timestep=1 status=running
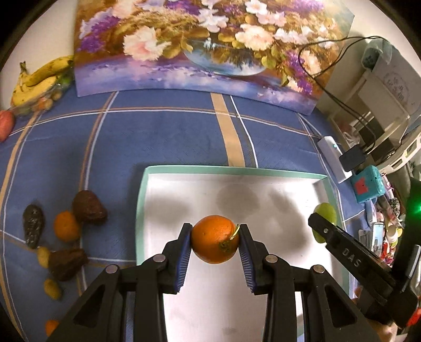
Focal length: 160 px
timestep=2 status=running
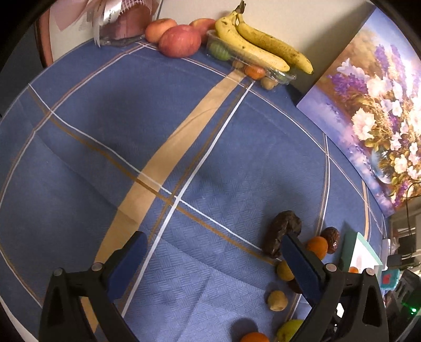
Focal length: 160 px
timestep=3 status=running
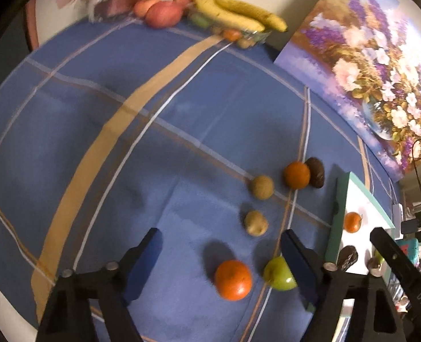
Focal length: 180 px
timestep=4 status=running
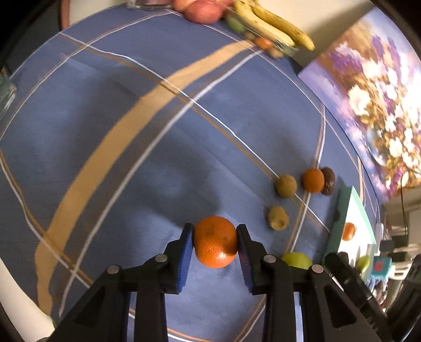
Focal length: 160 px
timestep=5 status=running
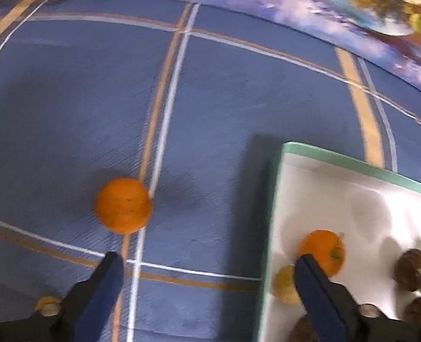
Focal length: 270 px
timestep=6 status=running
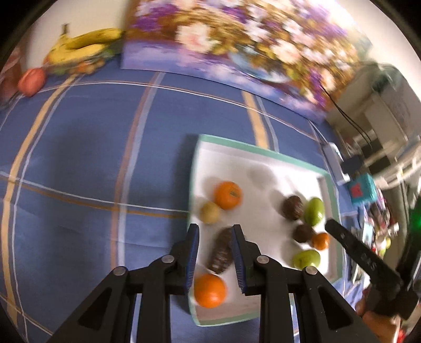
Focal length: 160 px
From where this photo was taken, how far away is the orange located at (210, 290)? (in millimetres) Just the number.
134
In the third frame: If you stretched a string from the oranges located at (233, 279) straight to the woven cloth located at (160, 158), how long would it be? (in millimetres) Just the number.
139
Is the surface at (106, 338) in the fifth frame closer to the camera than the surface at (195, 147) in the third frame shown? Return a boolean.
True
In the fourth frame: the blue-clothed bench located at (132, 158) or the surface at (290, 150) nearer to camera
blue-clothed bench located at (132, 158)
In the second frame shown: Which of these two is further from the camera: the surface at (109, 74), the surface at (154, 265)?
surface at (109, 74)
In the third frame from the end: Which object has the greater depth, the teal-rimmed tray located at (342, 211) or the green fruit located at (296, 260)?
teal-rimmed tray
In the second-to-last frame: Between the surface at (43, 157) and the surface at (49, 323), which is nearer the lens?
surface at (49, 323)
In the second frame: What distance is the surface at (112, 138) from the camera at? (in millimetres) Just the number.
145
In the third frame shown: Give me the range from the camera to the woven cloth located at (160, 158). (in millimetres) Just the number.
180
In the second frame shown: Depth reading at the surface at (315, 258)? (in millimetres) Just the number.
70
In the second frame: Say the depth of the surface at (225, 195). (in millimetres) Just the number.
167
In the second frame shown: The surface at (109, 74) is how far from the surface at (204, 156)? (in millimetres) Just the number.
209
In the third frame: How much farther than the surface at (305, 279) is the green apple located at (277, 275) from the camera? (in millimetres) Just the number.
79
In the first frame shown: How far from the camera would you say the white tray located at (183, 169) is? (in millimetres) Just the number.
175
